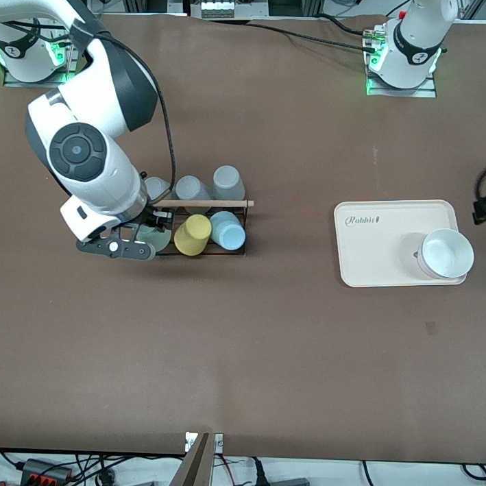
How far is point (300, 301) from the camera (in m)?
1.07
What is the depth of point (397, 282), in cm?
107.9
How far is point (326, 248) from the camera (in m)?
1.11
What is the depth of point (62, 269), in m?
1.09
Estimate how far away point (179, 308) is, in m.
1.06
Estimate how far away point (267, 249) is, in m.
1.11
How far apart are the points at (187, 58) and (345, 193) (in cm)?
59.3
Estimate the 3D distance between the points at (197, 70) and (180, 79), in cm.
5.7
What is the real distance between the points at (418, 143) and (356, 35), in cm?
38.1
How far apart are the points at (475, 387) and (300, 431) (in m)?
0.41
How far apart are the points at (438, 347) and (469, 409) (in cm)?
14.2
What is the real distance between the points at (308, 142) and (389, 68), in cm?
30.8
